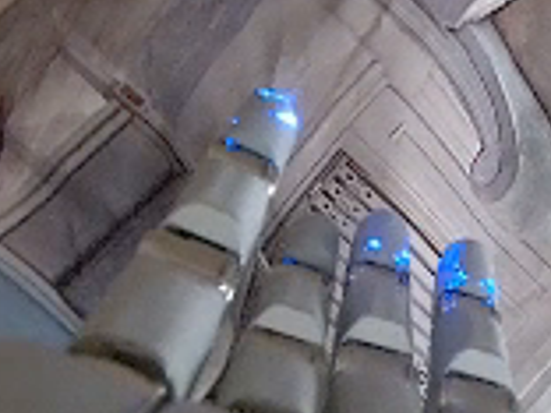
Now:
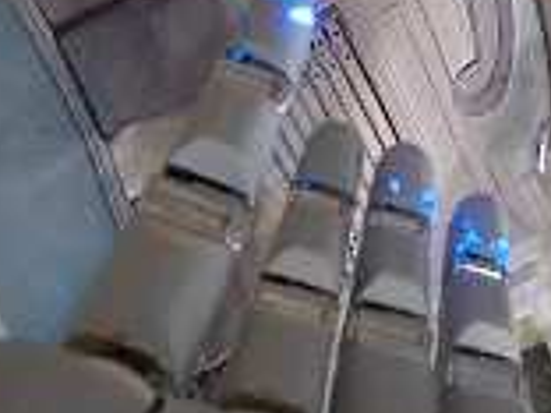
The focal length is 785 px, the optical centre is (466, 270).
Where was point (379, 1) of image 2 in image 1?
[382, 130]
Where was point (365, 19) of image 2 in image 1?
[374, 152]
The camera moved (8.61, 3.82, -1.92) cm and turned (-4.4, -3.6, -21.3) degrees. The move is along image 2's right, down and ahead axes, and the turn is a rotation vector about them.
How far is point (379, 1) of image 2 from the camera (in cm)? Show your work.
In image 1: (382, 130)
Lens distortion: small, but non-square pixels can throw off triangulation
Depth by eye: about 59.2 cm
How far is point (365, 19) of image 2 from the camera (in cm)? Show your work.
In image 1: (374, 152)
Lens distortion: small, but non-square pixels can throw off triangulation
Depth by eye: about 59.5 cm
